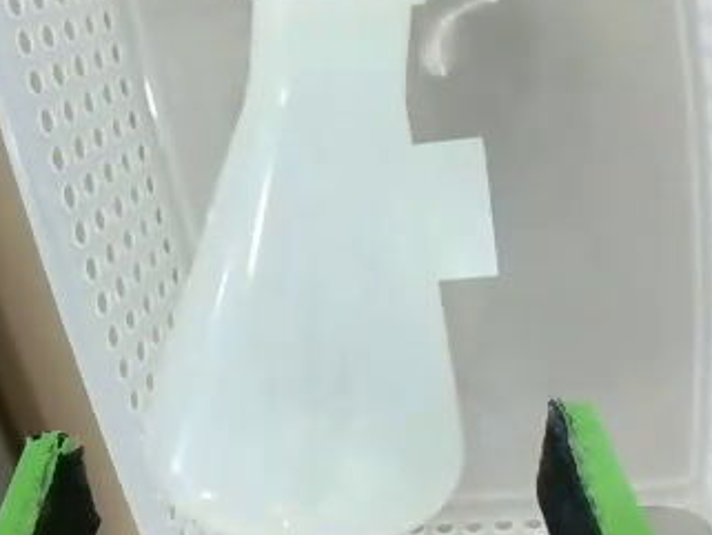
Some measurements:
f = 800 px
Looking through the camera, point (371, 16) is about 0.210 meters away.
Looking through the camera, point (695, 16) is about 0.232 meters away.
Looking through the camera, point (466, 531) is about 0.317 meters away.
Looking through the camera, point (174, 189) is about 0.288 meters away.
Looking through the camera, point (273, 289) is about 0.217 meters away.
Looking through the camera, point (238, 318) is about 0.219 meters away.
Judging by eye, point (222, 74) is 0.269 meters from the camera.
The straight-line distance between point (273, 289) and point (238, 318) is 0.013 meters.
